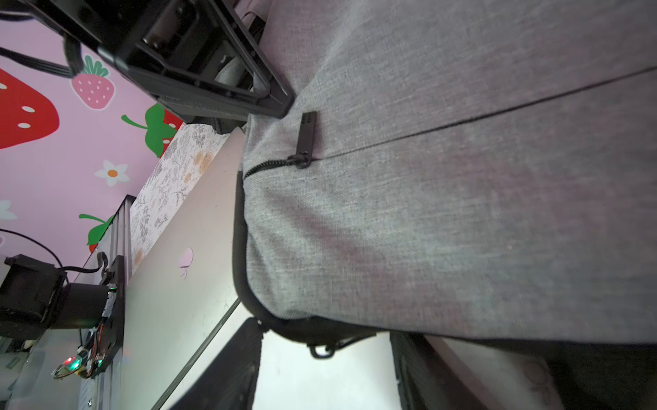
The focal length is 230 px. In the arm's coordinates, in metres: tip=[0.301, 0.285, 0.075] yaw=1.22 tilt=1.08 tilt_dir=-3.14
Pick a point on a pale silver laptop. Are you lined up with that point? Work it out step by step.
Pale silver laptop: at (179, 302)
Spot straight below the gripper: (325, 332)
Gap right in the image ≈ -0.232 m
Gap up in the image ≈ 0.030 m
Image right, in the arm's axes = (cos(yaw), sin(yaw)) = (cos(1.22), sin(1.22)) = (0.344, 0.939)
Image up, in the arm's axes = (-sin(yaw), cos(yaw)) = (-0.939, 0.344)
Move = gap right · image right + gap up · image up = -0.232 · (0.344, 0.939) + 0.030 · (-0.939, 0.344) = (-0.108, -0.208) m
Goal = tip + move = (0.301, 0.285) + (-0.108, -0.208) = (0.193, 0.077) m
Distance to move = √((-0.108)² + (-0.208)²) = 0.234 m
Lined up (within 0.02 m)? 0.234 ≥ 0.02, so no
